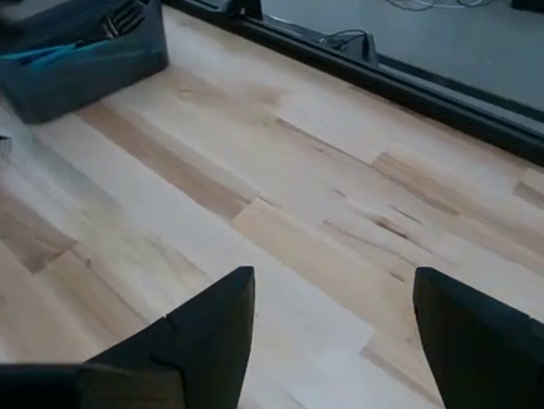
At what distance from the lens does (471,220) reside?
0.33 m

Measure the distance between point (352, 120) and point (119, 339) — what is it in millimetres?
296

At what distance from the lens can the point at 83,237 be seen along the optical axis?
35.7 cm

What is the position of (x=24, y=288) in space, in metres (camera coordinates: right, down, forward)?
(-0.192, 0.066, 0.329)

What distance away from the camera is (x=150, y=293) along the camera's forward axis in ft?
1.04

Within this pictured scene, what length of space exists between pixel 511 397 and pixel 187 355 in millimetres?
52

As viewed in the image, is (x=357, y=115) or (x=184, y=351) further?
(x=357, y=115)

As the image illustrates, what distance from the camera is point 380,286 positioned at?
0.30m

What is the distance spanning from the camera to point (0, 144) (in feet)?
1.46

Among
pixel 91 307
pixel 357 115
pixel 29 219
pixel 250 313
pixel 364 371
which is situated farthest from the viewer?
pixel 357 115

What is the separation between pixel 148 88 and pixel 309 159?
22.4cm

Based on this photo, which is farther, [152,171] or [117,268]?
[152,171]

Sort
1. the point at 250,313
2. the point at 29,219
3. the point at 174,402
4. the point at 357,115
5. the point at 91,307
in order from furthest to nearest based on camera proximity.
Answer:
the point at 357,115 → the point at 29,219 → the point at 91,307 → the point at 250,313 → the point at 174,402

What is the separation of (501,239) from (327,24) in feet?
7.51

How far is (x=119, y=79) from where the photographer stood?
0.48 m

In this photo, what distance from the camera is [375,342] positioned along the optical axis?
0.899ft

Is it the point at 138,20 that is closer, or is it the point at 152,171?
the point at 152,171

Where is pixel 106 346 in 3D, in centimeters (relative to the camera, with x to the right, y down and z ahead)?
(-11.5, 9.9, 29.2)

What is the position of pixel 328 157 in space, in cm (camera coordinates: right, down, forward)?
(5.5, -4.5, 39.3)

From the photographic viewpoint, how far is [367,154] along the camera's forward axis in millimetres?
392

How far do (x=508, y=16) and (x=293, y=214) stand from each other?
2.49 m

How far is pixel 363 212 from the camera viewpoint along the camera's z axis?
0.35 metres

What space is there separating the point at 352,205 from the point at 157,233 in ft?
0.55
